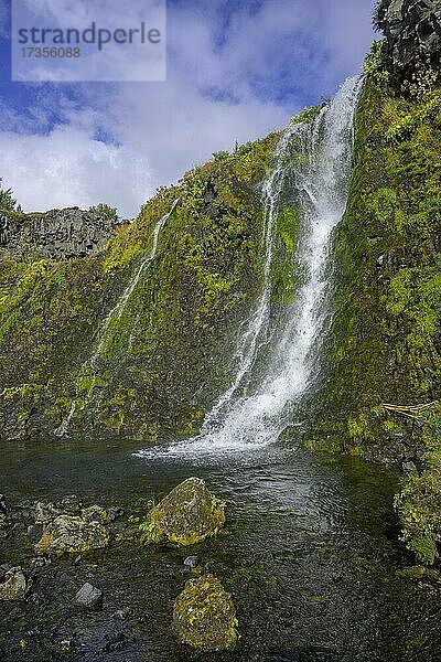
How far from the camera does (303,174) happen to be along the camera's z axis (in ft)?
88.8

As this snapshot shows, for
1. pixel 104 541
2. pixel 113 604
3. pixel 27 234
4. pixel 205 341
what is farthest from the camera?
pixel 27 234

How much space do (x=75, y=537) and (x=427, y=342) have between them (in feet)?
37.7

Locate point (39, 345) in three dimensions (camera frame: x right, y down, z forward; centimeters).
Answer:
(-943, 77, 2538)

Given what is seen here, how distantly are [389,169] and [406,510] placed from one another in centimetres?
1730

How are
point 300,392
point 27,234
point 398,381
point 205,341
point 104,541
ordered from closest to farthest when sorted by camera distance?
1. point 104,541
2. point 398,381
3. point 300,392
4. point 205,341
5. point 27,234

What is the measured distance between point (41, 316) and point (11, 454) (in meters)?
11.6

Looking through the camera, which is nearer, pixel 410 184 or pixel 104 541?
pixel 104 541

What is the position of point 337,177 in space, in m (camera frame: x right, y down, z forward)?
(6.28, -8.23, 26.11)

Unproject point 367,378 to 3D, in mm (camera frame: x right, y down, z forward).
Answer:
(4764, 1552, 15789)

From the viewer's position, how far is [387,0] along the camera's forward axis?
81.5ft

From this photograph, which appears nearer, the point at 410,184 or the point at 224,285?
the point at 410,184

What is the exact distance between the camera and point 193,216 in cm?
2741

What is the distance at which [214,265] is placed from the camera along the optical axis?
2575 centimetres

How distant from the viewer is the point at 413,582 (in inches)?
269

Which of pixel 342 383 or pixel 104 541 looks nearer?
pixel 104 541

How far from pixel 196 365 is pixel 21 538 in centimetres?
1375

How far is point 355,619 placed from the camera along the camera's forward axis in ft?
19.8

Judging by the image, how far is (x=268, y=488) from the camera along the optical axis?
11.6m

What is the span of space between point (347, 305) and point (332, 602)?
13417 mm

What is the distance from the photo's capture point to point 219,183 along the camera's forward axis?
92.2 ft

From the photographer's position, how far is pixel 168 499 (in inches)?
361

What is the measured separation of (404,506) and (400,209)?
14446mm
